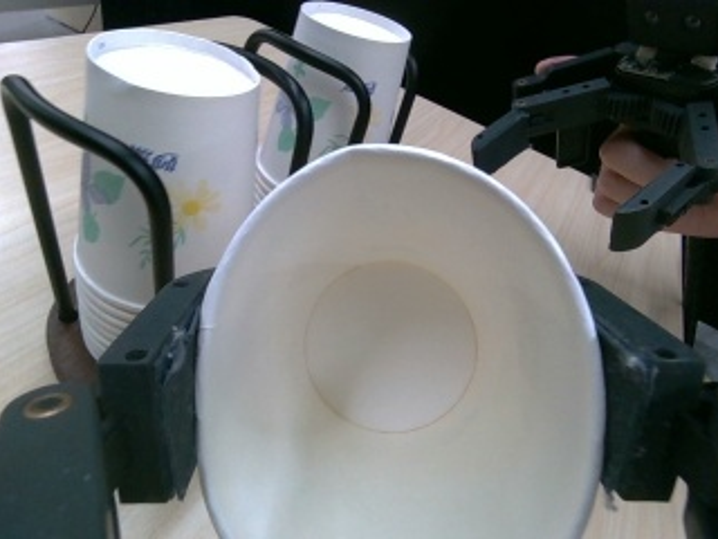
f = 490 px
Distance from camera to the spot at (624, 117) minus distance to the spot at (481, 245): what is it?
Roughly 0.172 m.
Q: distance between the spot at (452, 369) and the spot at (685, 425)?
Roughly 0.045 m.
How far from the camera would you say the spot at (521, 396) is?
Roughly 0.089 m.
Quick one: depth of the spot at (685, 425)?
Roughly 0.066 m.
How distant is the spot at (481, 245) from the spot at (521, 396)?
Roughly 0.028 m.
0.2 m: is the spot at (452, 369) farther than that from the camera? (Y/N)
N.
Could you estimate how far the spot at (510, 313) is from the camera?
Roughly 0.090 m.
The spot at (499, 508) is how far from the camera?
Roughly 0.083 m.
